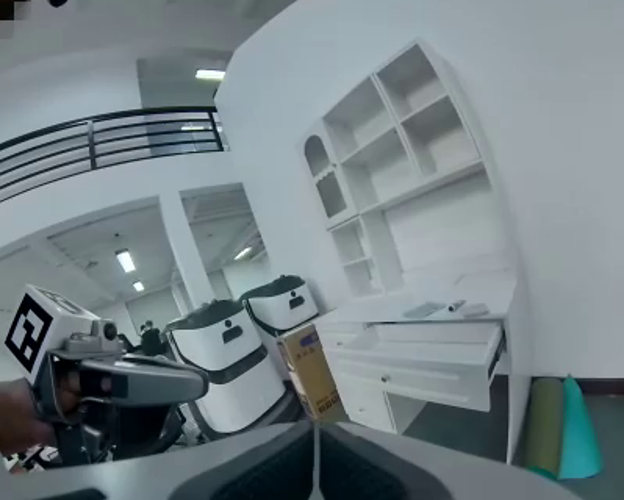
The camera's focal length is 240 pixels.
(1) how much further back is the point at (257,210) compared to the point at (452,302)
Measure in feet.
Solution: 6.4
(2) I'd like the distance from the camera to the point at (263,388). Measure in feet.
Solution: 4.7
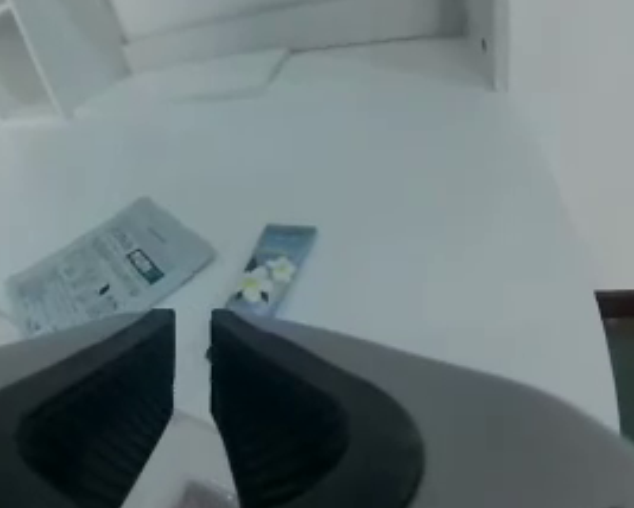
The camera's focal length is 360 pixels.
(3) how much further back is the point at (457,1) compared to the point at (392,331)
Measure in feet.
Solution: 0.9
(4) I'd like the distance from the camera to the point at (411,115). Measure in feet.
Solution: 1.2
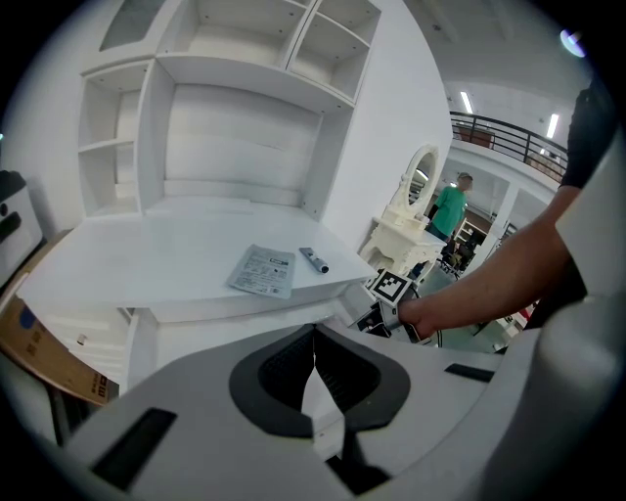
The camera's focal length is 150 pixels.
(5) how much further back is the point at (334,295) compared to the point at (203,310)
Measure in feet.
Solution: 0.6
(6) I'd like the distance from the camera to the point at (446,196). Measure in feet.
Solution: 5.0
